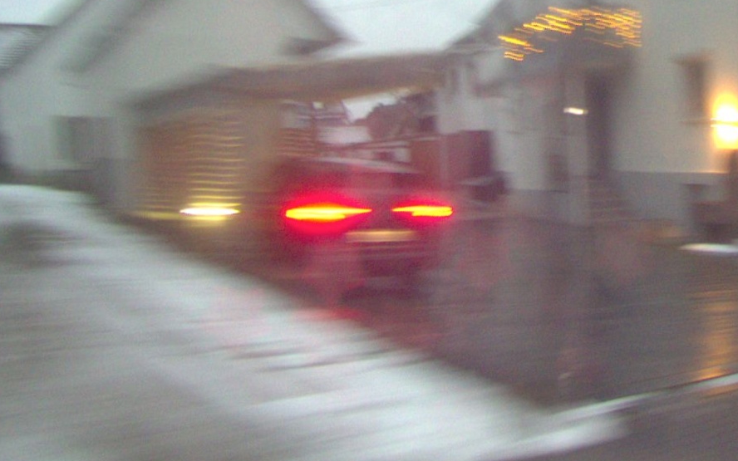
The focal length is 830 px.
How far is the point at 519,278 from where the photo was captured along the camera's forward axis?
10.7 meters

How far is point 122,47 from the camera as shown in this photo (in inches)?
510

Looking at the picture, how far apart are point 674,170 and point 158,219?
910cm

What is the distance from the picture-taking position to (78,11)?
2077 cm

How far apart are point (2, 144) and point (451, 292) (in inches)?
697

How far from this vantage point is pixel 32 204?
48.7 feet

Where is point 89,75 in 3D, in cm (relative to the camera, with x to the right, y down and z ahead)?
(-486, -268, 1560)

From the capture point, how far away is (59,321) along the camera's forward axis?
7186 mm

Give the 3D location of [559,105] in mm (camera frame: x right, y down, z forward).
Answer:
(4351, -2739, 18342)

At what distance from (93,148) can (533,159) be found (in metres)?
9.38

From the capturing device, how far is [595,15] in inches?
623

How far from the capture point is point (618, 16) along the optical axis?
16.1 m

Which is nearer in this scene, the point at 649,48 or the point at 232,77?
the point at 232,77

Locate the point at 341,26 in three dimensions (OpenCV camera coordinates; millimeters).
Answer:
(-427, -3328, 14037)

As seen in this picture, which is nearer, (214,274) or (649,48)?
(214,274)

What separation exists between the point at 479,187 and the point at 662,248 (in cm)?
1286

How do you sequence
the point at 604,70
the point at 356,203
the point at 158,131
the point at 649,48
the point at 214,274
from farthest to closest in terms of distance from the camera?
1. the point at 604,70
2. the point at 649,48
3. the point at 158,131
4. the point at 356,203
5. the point at 214,274

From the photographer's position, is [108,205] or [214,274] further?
[108,205]

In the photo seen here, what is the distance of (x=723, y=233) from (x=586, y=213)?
3.77 metres

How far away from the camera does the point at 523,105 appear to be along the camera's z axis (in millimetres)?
19392

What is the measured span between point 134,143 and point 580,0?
28.4 feet

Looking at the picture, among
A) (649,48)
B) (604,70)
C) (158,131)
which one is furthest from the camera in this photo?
(604,70)

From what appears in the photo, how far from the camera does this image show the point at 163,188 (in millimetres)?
12327
